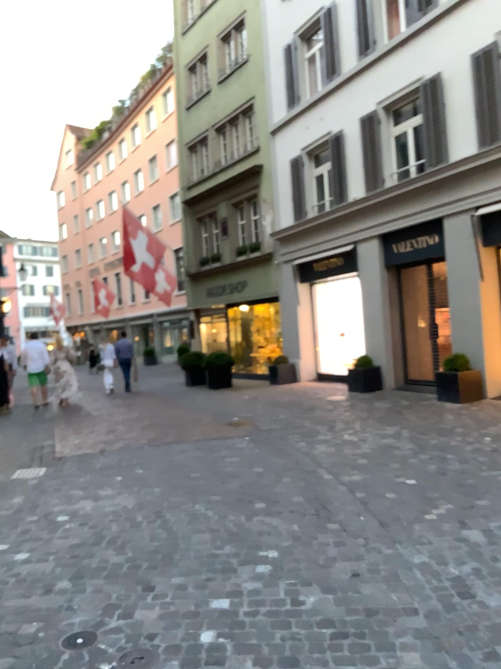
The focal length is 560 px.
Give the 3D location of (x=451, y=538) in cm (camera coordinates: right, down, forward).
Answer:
(124, 130, 347)

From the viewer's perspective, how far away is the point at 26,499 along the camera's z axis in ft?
15.7

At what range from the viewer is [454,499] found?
420 centimetres

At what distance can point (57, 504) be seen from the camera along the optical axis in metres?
4.59

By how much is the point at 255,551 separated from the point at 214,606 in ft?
2.25

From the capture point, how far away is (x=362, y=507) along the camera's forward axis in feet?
13.7

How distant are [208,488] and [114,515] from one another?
890 millimetres

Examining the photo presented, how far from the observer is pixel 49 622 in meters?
2.73

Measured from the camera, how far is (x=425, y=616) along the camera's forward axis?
2.59 metres

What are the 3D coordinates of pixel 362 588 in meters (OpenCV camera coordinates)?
(0.58, 1.34, 2.90)

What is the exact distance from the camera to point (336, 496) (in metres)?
4.46

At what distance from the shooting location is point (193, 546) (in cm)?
357

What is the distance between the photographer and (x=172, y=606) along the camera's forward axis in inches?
110

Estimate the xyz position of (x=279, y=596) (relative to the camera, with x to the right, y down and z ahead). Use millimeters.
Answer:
(151, 1361, 2857)
